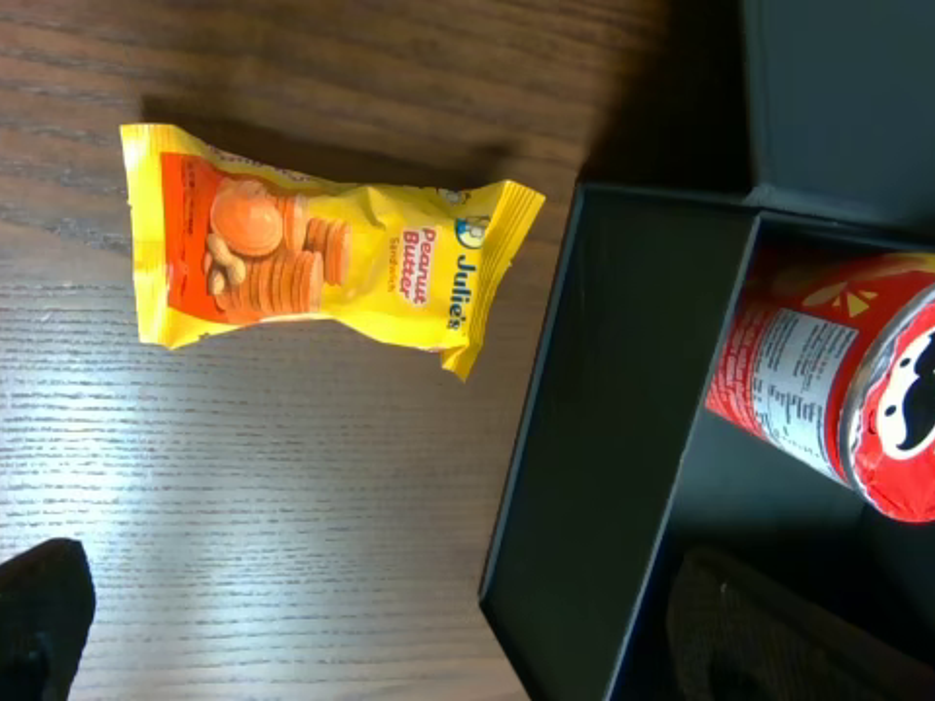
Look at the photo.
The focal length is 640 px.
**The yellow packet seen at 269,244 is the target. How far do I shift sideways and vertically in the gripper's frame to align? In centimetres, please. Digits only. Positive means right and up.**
[-2.9, 2.1]

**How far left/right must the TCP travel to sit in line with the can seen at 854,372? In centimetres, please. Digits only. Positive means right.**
12.2

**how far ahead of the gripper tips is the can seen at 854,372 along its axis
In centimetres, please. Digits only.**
7.0

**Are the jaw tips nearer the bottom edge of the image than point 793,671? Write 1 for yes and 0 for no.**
0

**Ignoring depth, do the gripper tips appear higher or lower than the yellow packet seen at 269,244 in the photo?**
lower

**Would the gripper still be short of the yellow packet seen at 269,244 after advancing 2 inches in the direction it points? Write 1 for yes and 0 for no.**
1

